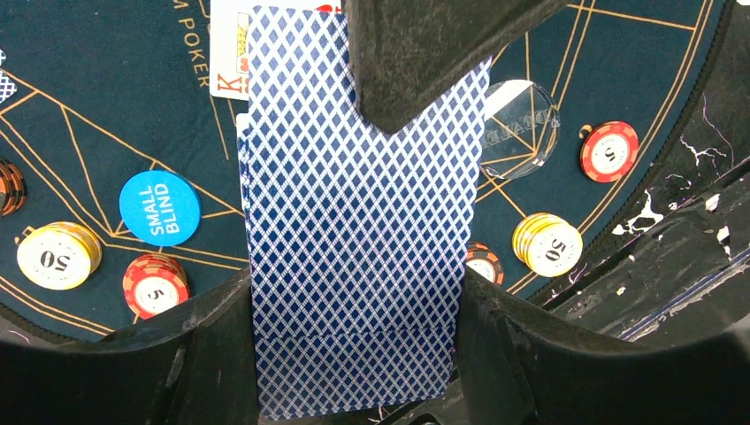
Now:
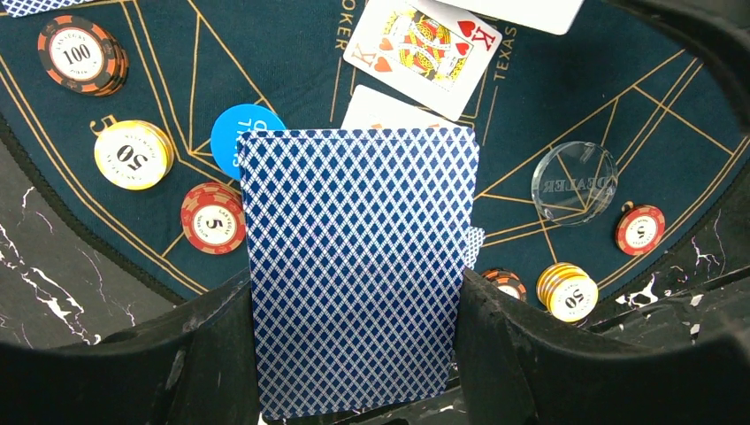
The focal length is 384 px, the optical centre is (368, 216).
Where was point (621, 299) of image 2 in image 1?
[618, 230]
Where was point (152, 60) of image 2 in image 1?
[40, 164]
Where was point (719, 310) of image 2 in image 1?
[746, 204]
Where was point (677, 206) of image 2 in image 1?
[645, 111]
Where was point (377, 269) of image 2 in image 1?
moved
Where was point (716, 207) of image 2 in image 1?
[696, 95]
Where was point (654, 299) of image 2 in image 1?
[660, 218]
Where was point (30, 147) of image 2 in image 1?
out of view
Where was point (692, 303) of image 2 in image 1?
[708, 207]
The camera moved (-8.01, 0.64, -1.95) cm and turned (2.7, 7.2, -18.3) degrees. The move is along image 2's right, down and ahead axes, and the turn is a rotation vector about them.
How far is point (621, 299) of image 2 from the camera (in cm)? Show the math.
In image 1: (618, 230)
Lens distortion: small
Corrected for the turn = (618, 230) rotated by (-2.7, -7.2, 18.3) degrees = (538, 312)
Parallax in x = 538 - 621 = -83 px
Pixels from centre = 538 - 368 = 170 px
Depth = (focal length * move right - pixels from centre * move ahead) / parallax = (384 * (-8.01) - 170 * (-1.95)) / (-83) = (-3075.84 - (-331.5)) / (-83) = -2744.34 / (-83) = 33.1 cm
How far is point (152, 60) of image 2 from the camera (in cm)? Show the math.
In image 1: (40, 164)
Lens distortion: small
Corrected for the turn = (40, 164) rotated by (-2.7, -7.2, 18.3) degrees = (-13, 57)
Parallax in x = -13 - 152 = -165 px
Pixels from centre = -13 - 368 = -381 px
Depth = (focal length * move right - pixels from centre * move ahead) / parallax = (384 * (-8.01) - (-381) * (-1.95)) / (-165) = (-3075.84 - 742.95) / (-165) = -3818.79 / (-165) = 23.1 cm
